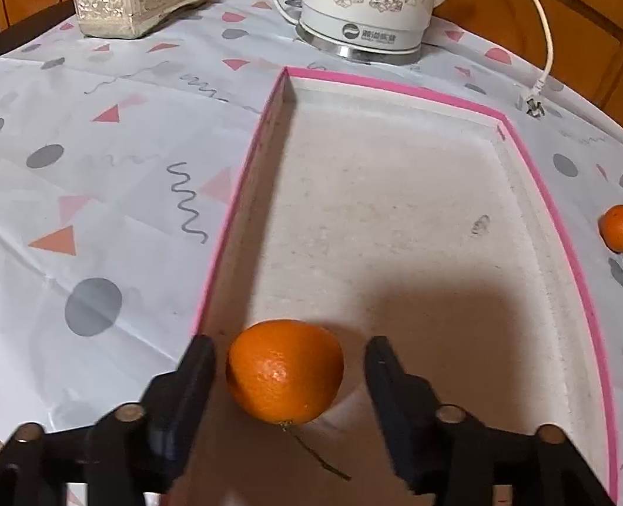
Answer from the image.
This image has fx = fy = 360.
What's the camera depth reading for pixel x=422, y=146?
25 cm.
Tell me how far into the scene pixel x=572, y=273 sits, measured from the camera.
16 cm.
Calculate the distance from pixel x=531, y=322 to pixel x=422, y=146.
15 cm.
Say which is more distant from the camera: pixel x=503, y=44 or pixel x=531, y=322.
Pixel x=503, y=44.
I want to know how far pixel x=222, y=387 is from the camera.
13 cm.
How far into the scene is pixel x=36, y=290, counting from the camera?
14 cm.
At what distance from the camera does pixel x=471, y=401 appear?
14 cm.
